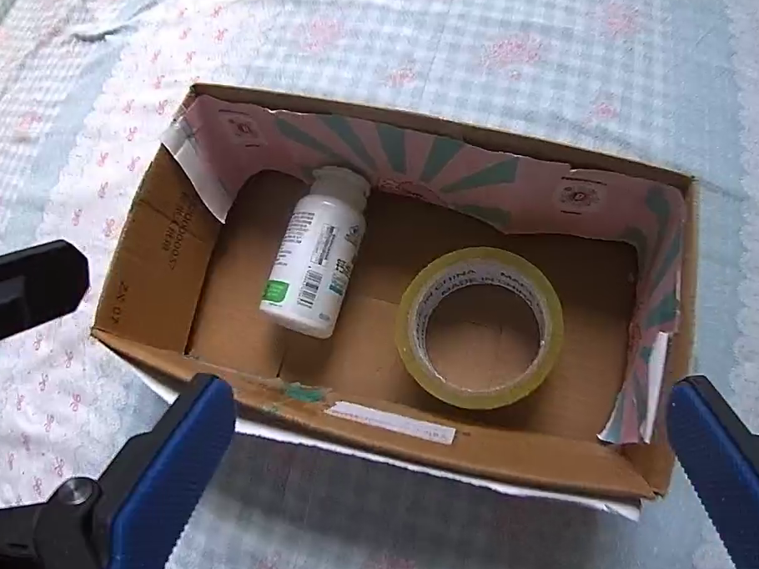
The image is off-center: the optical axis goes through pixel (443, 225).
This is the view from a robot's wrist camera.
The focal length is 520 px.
Input: Report the vector from the camera to the yellow tape roll as three numbers in cm, with axes x right, y down, z forward.
Output: 1.8, 1.6, 28.2
